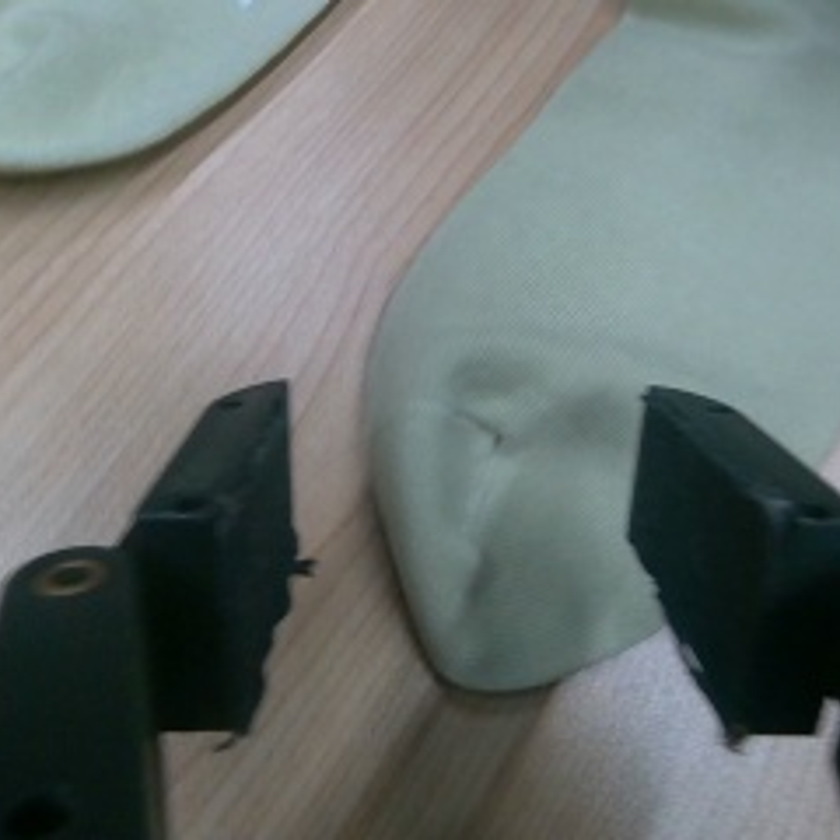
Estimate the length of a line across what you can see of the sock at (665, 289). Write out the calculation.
True span ≈ 7.9 cm
Endpoints: (508, 153), (834, 434)
Span in the image = √((834 − 508)² + (434 − 153)²) = 430 px
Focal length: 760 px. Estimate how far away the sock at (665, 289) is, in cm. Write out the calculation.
Depth = focal length × true span ÷ span in the image = 760 × 7.9 ÷ 430 = 14.0 cm
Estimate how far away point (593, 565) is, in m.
0.10
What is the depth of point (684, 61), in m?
0.16
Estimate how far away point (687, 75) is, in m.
0.16
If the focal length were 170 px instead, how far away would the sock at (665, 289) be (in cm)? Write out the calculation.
Depth = focal length × true span ÷ span in the image = 170 × 7.9 ÷ 430 = 3.1 cm
